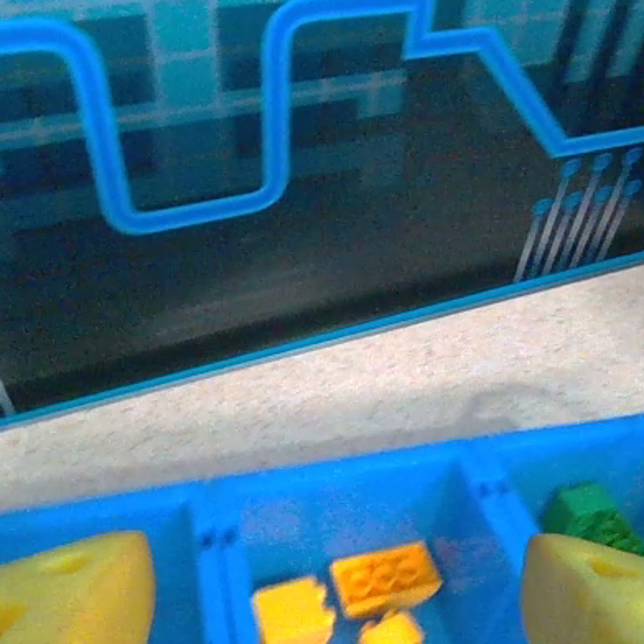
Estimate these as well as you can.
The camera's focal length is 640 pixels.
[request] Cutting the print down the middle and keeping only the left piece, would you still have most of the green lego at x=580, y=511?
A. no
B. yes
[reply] A.
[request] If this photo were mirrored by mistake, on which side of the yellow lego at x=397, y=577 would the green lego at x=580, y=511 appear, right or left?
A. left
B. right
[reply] A.
